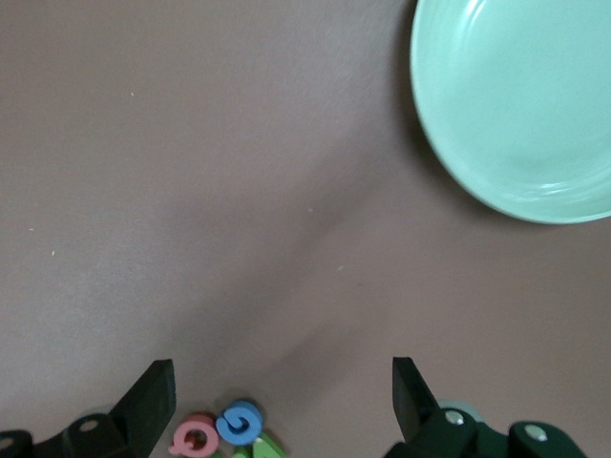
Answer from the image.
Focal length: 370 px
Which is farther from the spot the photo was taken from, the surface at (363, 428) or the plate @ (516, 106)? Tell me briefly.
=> That would be the surface at (363, 428).
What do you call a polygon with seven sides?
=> A heptagon
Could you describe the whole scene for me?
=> A plain greyish-brown surface fills most of the view, with part of a shiny mint-green dish in the upper right corner. Two black gripper fingers reach in from the bottom edge. Near the left finger are a few small colourful pieces in pink, blue and green, which look like letters or numbers.
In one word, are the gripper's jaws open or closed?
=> Open
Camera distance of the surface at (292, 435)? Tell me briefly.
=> 28 cm or so.
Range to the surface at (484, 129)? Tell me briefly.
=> 23 cm from the camera.
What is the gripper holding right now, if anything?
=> Nothing that can be seen
